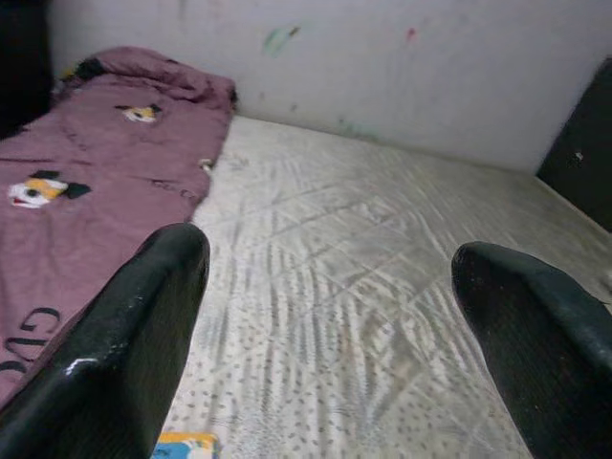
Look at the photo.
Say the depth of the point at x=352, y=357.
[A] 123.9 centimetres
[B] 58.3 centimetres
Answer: [B]
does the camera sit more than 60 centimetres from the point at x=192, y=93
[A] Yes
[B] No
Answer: [A]
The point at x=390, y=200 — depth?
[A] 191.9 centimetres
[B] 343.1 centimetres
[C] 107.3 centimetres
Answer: [C]
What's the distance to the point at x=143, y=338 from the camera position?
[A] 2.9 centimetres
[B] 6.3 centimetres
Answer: [B]
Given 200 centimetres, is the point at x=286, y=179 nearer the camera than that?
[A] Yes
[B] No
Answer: [A]
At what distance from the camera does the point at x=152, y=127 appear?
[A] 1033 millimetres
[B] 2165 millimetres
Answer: [A]
